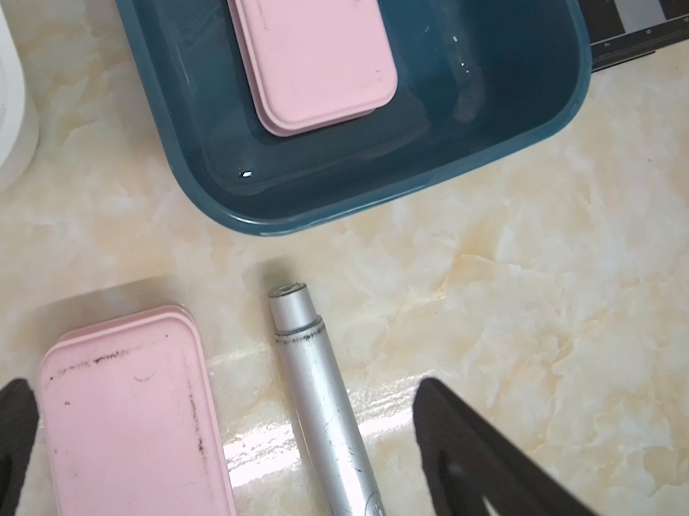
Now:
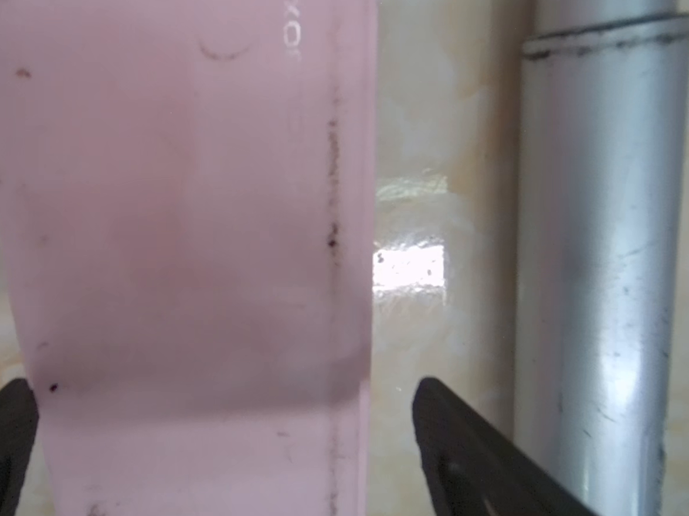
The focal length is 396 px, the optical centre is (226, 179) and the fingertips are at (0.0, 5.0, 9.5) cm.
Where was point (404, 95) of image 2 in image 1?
[235, 359]
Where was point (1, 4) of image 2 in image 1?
[59, 379]
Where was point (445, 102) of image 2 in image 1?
[254, 358]
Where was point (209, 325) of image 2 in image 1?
[152, 501]
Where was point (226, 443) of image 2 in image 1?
out of view
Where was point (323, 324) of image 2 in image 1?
[205, 489]
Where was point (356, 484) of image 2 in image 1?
out of view
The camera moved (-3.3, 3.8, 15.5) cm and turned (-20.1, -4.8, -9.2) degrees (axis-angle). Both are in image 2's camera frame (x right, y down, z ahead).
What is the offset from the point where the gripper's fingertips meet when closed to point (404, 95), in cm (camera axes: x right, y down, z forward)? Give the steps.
Match in image 1: (235, 359)
Lens distortion: small
With the camera's turn undone = (235, 359) rotated by (20.1, 4.8, 9.2) degrees = (250, 212)
Parallax in x = 250 - 404 = -154 px
Pixels from centre = 250 - 226 = 24 px
Depth = (focal length * move right - pixels from centre * move ahead) / parallax = (396 * (-3.3) - 24 * 15.5) / (-154) = (-1306.8 - 372) / (-154) = -1678.8 / (-154) = 10.9 cm
Right of the camera = (x - centre x) * depth / focal length = (404 - 226) * 10.9 / 396 = 4.9 cm
Down from the camera = (y - centre y) * depth / focal length = (95 - 179) * 10.9 / 396 = -2.3 cm
From the fingertips = (right, down, depth) - fingertips = (4.9, -2.3, 10.9) - (0.0, 5.0, 9.5) = (4.9, -7.3, 1.4) cm
If I closed now, would that point be between the fingertips? no
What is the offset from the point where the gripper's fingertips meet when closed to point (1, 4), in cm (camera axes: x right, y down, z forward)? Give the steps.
Match in image 1: (59, 379)
Lens distortion: small, but non-square pixels can throw off triangulation
Depth ~ 7.6 cm
Right of the camera ~ -4.3 cm
Down from the camera ~ -3.2 cm
From the fingertips = (right, down, depth) - fingertips = (-4.3, -3.2, 7.6) - (0.0, 5.0, 9.5) = (-4.3, -8.2, -1.9) cm
If I closed now, would that point be between the fingertips? no
